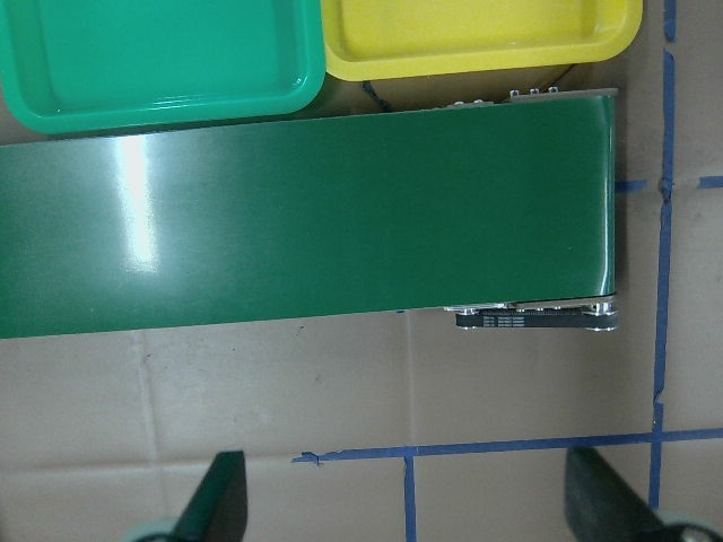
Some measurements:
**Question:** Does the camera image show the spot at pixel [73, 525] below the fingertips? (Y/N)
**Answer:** Y.

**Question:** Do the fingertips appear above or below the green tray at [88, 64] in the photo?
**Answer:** Below.

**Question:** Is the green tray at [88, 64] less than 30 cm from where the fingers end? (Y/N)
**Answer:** N.

